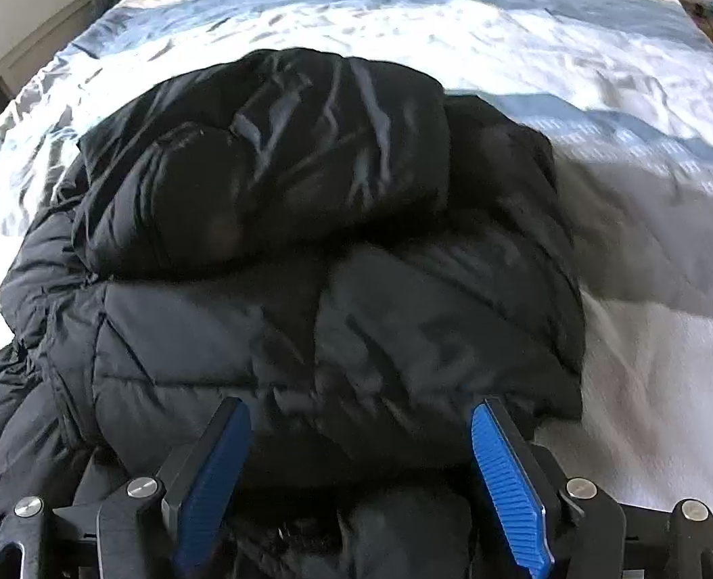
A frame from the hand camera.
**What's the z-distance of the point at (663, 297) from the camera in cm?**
25.8 centimetres from the camera.

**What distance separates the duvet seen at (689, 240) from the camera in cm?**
Somewhere near 28.1 centimetres.

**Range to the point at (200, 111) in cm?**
The depth is 24.7 centimetres.

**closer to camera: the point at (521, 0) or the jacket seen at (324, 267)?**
The closer one is the jacket seen at (324, 267).

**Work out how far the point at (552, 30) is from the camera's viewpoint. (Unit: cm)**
Approximately 50.7 centimetres.

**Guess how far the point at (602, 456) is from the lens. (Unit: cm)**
That's 20.9 centimetres.

